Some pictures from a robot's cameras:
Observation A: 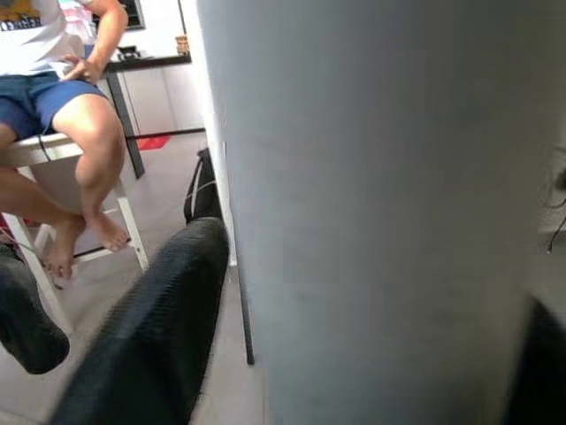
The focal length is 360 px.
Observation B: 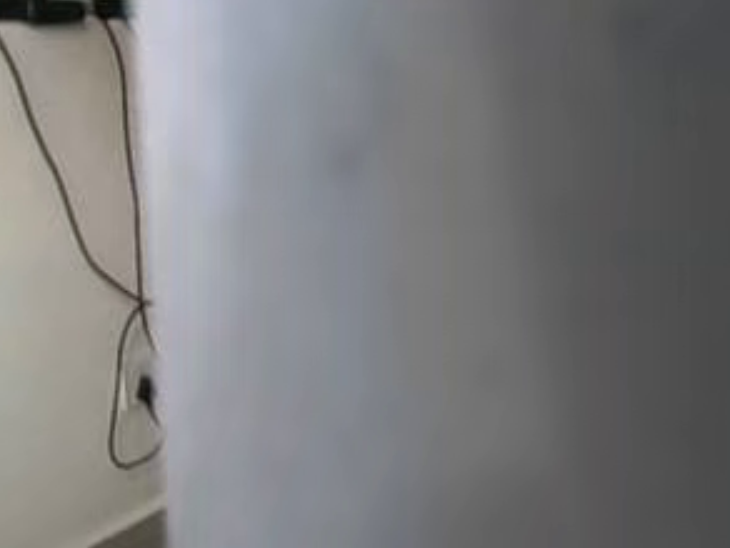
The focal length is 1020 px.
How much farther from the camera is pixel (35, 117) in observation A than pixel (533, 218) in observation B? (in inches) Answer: 35.3 in
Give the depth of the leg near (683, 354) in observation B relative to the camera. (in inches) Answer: around 2.6 in
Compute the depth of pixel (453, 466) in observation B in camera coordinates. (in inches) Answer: around 2.8 in
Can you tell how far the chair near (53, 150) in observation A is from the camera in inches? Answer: around 39.1 in
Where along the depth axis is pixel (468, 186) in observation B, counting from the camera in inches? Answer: around 2.8 in
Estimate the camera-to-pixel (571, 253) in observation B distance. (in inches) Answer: around 2.7 in
